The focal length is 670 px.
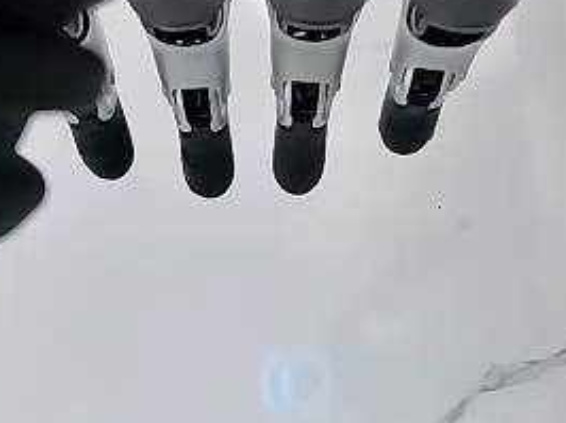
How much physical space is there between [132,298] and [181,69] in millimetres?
399

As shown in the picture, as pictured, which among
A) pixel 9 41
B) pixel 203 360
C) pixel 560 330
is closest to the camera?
pixel 9 41

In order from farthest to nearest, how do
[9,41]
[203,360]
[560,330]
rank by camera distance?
[203,360], [560,330], [9,41]

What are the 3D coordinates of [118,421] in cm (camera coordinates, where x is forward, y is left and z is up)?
(50.8, 12.9, -16.4)

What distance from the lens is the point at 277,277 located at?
487mm

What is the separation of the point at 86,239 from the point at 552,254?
0.336 meters

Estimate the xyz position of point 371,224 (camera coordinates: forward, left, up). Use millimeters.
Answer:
(475, -61, -9)

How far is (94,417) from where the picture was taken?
51.3cm

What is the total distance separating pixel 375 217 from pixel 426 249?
0.134 feet

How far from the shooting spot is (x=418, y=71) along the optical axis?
0.145 metres

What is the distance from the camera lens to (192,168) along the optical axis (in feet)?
0.583

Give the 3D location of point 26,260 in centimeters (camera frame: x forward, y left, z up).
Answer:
(53.3, 20.7, -3.9)

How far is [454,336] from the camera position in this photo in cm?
45.7

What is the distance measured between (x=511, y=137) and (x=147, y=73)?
0.264 m

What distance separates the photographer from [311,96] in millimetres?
156

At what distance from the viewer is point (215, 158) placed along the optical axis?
0.173 meters

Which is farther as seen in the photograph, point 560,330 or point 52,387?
point 52,387

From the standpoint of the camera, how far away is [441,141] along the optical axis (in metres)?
0.468

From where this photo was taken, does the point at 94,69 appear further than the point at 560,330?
No

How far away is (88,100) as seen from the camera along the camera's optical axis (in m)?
0.069

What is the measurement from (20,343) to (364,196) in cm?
29.9

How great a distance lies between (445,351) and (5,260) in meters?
0.350
